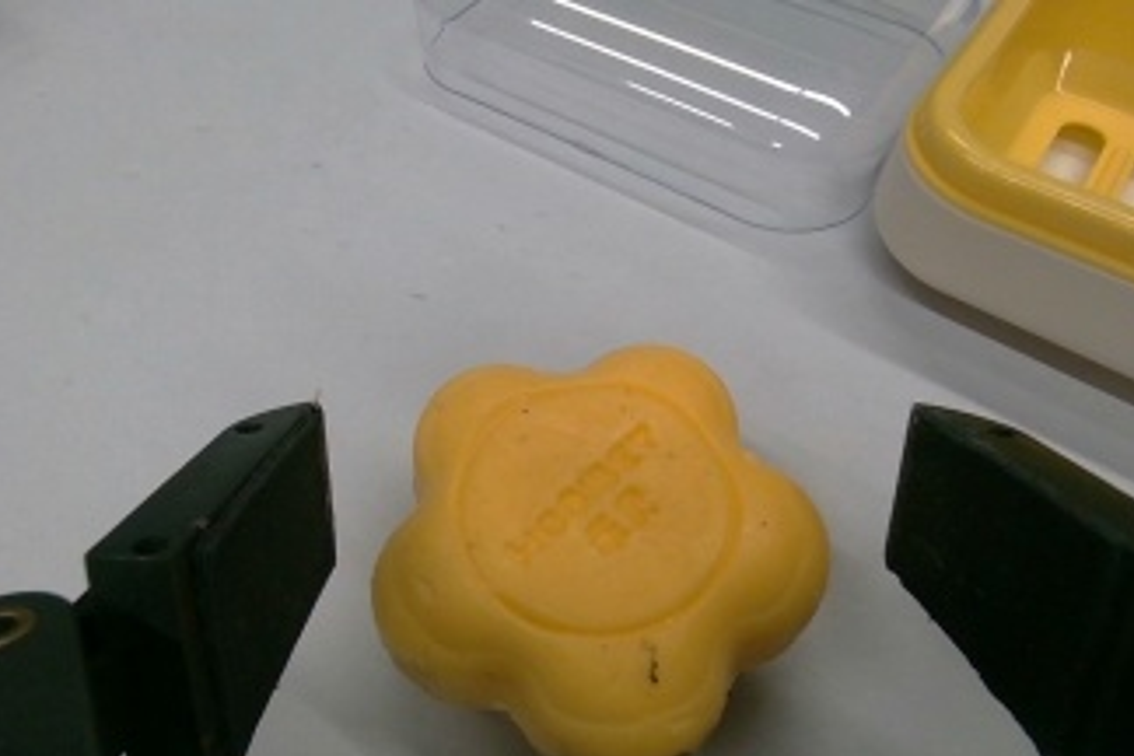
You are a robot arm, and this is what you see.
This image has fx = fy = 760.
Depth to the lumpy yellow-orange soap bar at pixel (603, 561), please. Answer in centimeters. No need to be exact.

10 centimeters

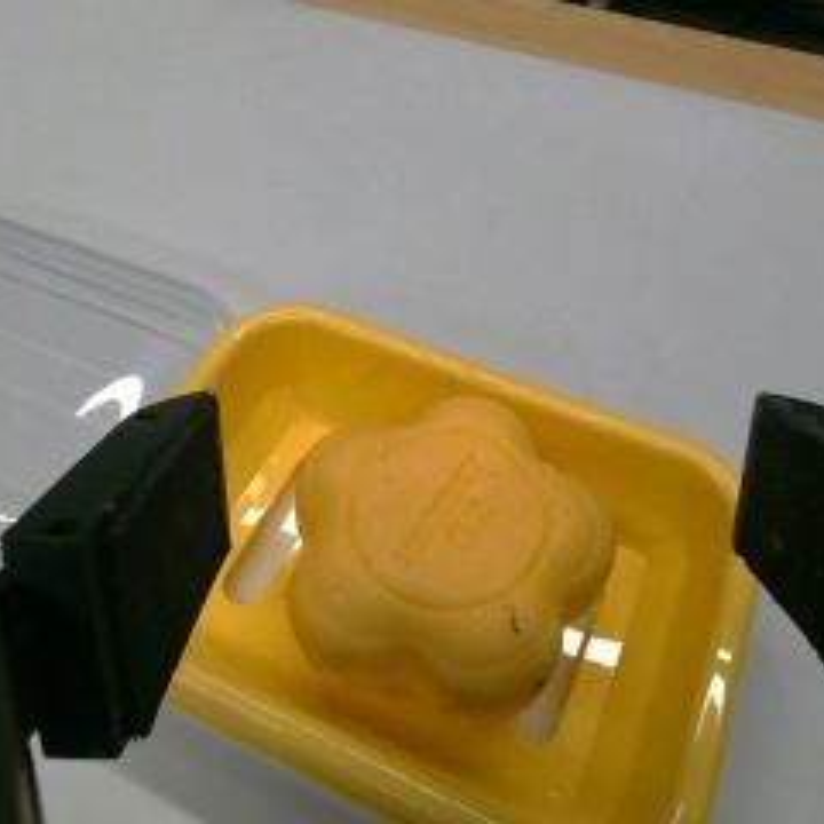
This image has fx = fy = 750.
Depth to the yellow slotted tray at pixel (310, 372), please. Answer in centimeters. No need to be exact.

19 centimeters

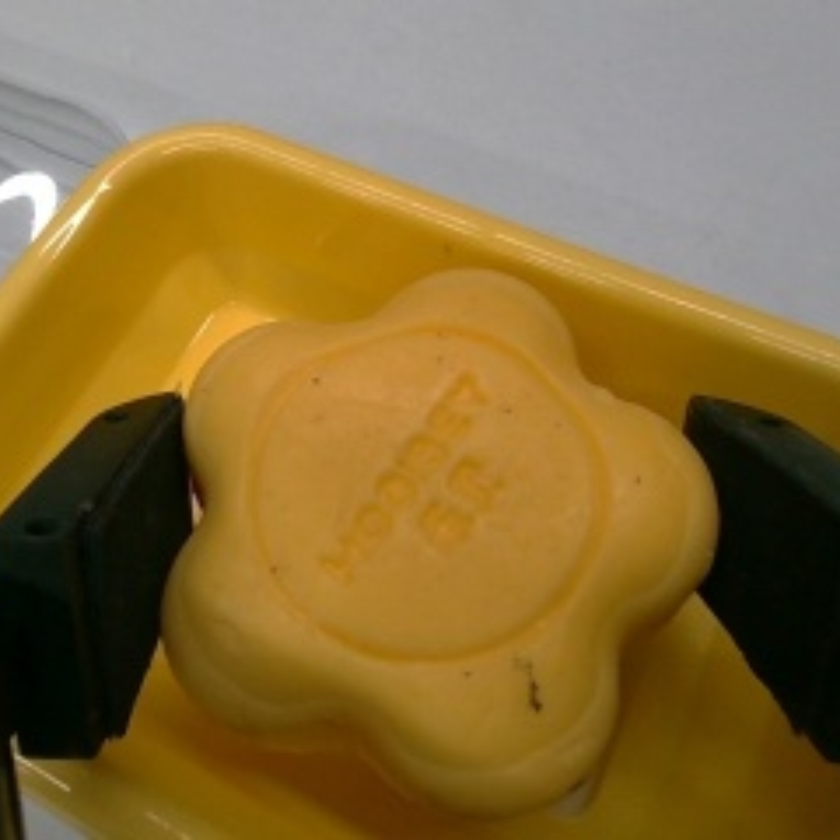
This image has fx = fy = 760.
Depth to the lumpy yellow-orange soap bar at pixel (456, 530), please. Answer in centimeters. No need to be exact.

8 centimeters

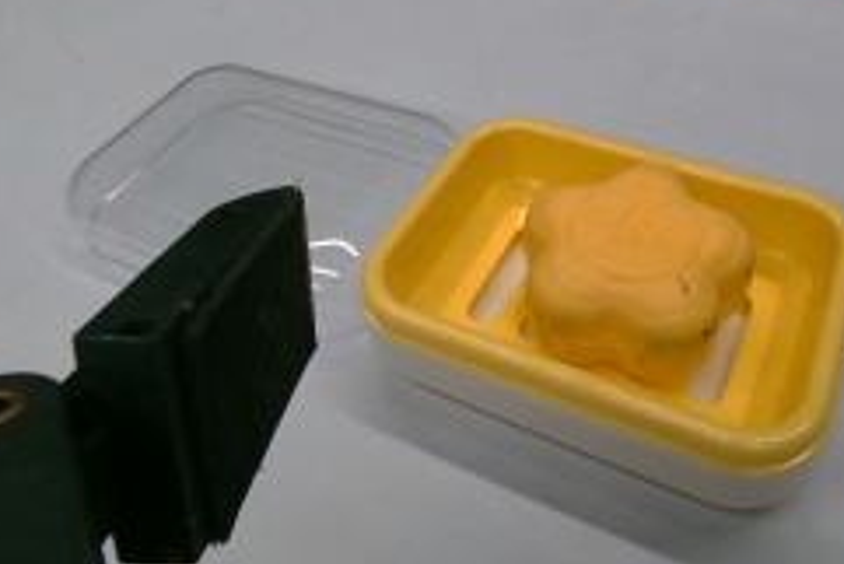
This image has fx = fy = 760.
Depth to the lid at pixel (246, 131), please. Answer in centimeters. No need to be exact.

32 centimeters

